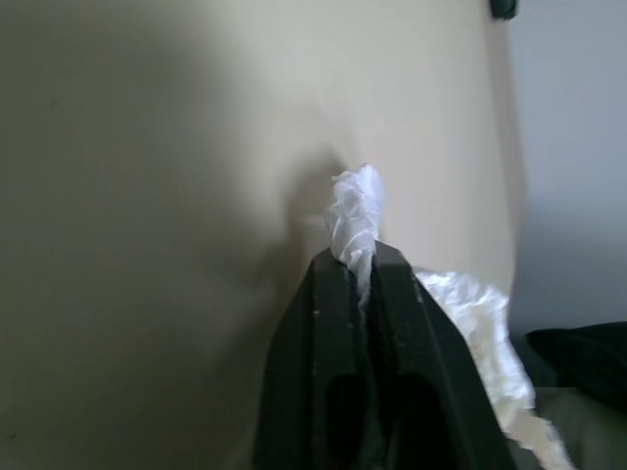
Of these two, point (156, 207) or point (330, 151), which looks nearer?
point (156, 207)

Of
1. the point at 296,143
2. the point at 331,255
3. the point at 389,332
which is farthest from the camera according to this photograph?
the point at 296,143

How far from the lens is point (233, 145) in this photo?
0.283ft

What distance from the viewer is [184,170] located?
76 mm

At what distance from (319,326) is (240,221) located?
34mm

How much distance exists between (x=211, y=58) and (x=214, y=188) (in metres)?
0.029

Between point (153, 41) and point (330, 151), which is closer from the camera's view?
point (153, 41)

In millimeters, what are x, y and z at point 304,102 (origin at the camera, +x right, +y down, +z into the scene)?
(-1, -38, 111)

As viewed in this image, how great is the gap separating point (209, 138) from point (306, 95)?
0.043m

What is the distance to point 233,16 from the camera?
0.090 meters

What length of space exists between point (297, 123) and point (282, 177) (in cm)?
1.8

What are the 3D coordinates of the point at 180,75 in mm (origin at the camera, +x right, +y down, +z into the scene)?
(-26, -32, 77)

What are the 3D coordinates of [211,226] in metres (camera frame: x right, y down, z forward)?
(-0.020, -0.002, 0.080)

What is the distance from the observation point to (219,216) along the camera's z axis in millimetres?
82

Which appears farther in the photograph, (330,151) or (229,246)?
(330,151)

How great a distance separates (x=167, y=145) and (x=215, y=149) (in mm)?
11

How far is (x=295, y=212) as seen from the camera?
103mm

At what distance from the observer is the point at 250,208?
0.291 ft

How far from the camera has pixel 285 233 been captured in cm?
9.9

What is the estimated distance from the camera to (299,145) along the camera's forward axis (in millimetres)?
107

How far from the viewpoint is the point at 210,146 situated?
0.081 meters

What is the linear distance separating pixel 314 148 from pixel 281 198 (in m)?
0.024

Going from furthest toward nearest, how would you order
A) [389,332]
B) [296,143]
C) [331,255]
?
[296,143]
[331,255]
[389,332]
